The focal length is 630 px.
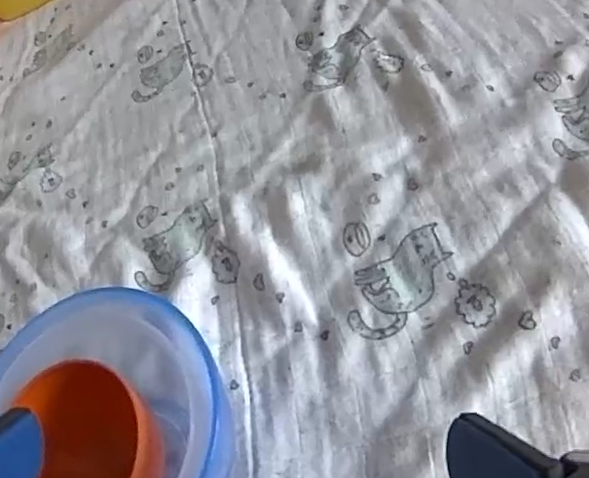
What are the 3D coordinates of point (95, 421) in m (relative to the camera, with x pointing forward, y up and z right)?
(0.181, -0.056, -0.060)

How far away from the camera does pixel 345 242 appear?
0.24 meters

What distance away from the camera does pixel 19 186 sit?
0.33 m

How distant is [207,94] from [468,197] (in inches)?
6.14

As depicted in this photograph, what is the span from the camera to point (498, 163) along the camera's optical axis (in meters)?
0.24

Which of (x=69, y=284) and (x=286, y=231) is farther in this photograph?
(x=69, y=284)

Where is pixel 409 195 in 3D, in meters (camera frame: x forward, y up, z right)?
(0.245, 0.017, 0.045)

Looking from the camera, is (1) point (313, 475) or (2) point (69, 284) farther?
(2) point (69, 284)

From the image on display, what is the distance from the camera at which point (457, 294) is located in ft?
0.71

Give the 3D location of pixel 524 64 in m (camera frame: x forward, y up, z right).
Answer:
(0.259, 0.077, 0.102)

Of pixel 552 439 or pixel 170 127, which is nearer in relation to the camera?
pixel 552 439

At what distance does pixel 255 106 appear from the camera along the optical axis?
30.8cm

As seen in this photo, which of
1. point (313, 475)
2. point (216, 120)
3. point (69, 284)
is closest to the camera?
point (313, 475)

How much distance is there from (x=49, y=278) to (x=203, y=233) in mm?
83

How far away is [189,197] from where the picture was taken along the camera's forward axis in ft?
0.94

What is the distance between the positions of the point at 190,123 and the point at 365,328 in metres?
0.15

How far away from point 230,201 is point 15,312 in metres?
0.12

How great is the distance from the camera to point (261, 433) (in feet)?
0.69

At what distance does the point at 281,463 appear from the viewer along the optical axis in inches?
8.01

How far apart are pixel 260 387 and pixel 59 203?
165 millimetres

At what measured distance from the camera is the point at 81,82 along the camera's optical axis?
1.244 ft

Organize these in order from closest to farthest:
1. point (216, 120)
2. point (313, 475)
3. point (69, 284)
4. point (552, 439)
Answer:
1. point (552, 439)
2. point (313, 475)
3. point (69, 284)
4. point (216, 120)

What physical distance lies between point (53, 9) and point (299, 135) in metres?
0.28
